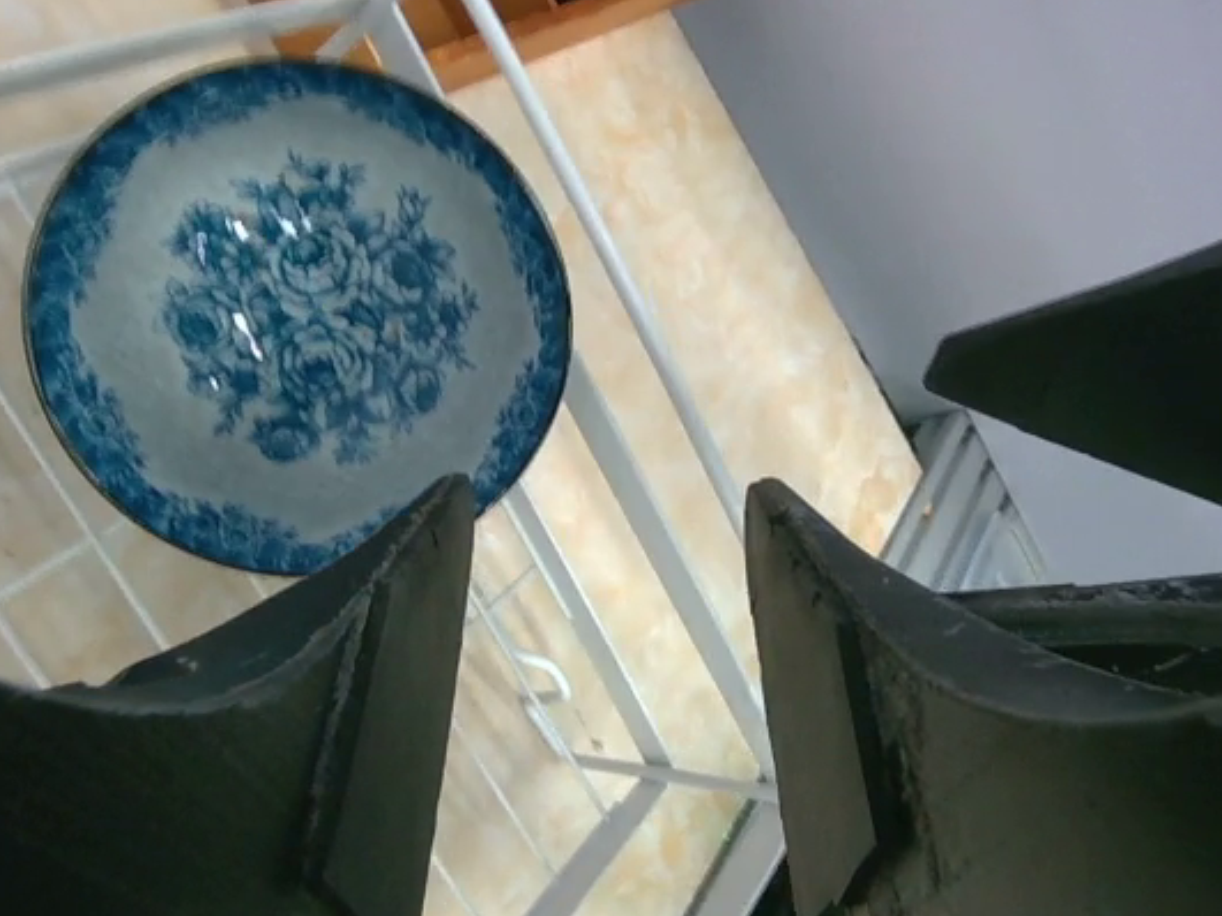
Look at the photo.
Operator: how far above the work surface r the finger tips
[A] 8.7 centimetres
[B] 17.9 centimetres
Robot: [B] 17.9 centimetres
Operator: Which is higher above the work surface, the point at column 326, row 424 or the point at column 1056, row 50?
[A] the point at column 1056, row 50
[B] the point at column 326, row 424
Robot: [A] the point at column 1056, row 50
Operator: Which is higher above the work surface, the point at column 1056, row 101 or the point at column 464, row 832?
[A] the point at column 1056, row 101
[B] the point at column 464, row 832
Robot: [A] the point at column 1056, row 101
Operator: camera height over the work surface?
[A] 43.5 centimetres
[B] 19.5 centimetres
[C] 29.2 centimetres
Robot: [C] 29.2 centimetres
